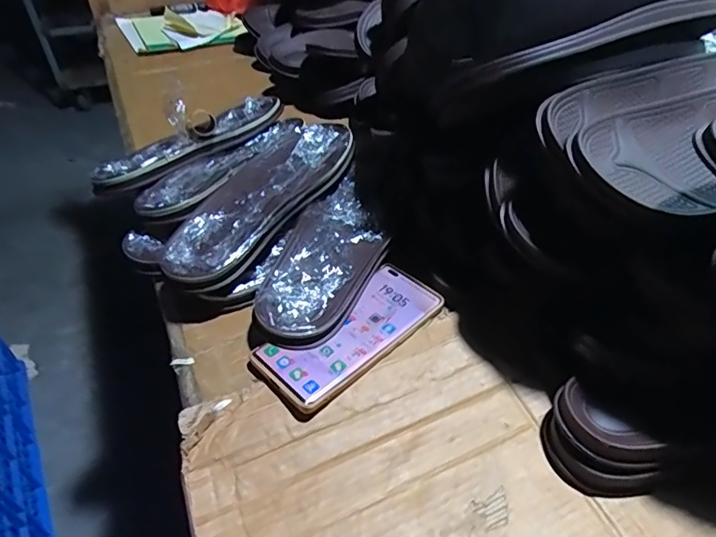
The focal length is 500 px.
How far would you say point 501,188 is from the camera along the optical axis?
38.9 cm

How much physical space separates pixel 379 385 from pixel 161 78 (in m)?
0.715

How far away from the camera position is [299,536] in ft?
1.080

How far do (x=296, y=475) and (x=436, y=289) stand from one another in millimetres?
203

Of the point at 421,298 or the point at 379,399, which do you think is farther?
the point at 421,298

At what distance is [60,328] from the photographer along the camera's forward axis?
4.834 ft

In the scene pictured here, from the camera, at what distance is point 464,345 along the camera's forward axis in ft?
1.404

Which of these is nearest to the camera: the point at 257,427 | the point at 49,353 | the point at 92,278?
the point at 257,427

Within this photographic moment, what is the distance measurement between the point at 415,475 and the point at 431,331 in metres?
0.124

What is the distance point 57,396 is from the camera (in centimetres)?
133.5

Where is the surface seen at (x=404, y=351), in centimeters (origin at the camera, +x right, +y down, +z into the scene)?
(4.0, 7.0, 41.7)

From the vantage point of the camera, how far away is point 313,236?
47.5 cm

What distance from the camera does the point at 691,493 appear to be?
33.8 cm

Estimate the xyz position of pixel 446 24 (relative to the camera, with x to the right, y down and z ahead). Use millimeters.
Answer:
(68, -187, 377)

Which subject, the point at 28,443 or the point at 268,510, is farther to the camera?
the point at 28,443

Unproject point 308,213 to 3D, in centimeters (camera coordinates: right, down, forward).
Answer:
(-4.8, -5.5, 49.9)

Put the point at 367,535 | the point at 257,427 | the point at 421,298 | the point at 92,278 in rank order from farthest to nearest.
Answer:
the point at 92,278, the point at 421,298, the point at 257,427, the point at 367,535

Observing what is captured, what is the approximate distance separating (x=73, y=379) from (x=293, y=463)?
4.032ft

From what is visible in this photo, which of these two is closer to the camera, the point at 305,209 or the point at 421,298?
the point at 421,298

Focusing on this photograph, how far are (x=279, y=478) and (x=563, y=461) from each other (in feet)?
0.670

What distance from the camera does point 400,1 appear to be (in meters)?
0.445

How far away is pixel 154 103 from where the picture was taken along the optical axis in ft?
2.623

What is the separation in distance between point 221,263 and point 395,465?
21.9cm
